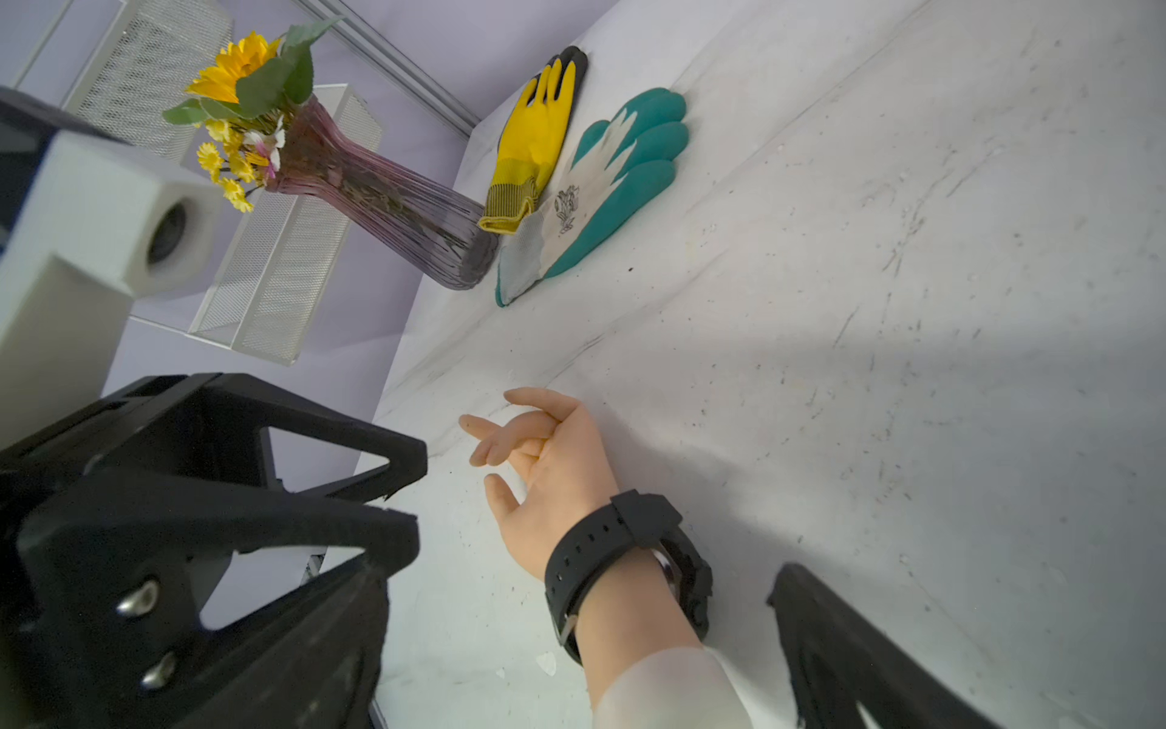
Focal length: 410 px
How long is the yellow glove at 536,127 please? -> about 20.9 cm
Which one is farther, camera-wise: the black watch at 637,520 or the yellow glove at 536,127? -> the yellow glove
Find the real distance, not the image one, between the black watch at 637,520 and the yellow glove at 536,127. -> about 43.2 cm
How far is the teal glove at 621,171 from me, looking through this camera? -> about 31.4 cm
